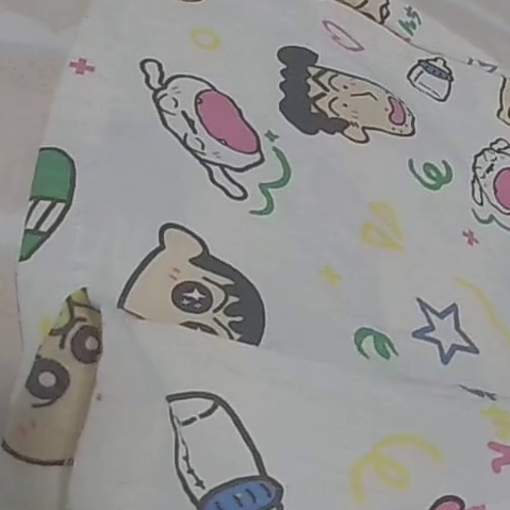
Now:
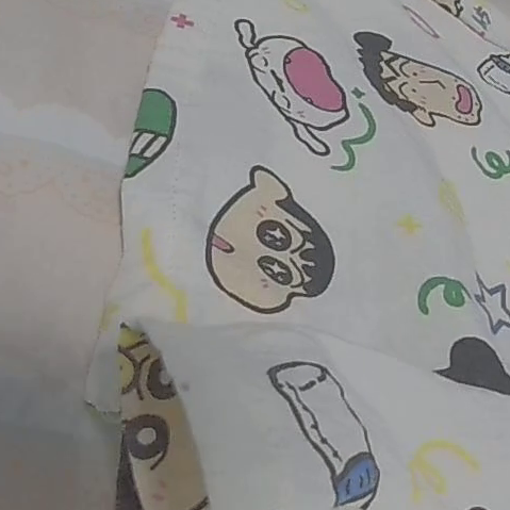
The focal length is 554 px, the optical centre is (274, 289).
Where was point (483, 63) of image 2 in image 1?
[412, 70]
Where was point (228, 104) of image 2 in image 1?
[134, 156]
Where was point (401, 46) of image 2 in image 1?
[327, 59]
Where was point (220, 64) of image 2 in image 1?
[125, 111]
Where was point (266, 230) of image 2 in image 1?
[182, 293]
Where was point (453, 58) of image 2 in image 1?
[379, 68]
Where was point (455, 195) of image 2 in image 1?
[391, 215]
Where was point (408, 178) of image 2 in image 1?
[336, 210]
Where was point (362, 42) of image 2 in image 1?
[286, 59]
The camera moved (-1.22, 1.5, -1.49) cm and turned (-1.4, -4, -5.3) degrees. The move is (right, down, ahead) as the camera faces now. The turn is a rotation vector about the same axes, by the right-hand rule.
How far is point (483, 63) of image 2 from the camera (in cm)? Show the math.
Same point in image 1: (412, 70)
Lens distortion: too large to triangulate
Depth by eye ≈ 25.7 cm
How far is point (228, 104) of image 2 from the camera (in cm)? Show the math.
Same point in image 1: (134, 156)
Lens distortion: too large to triangulate
Depth by eye ≈ 17.6 cm
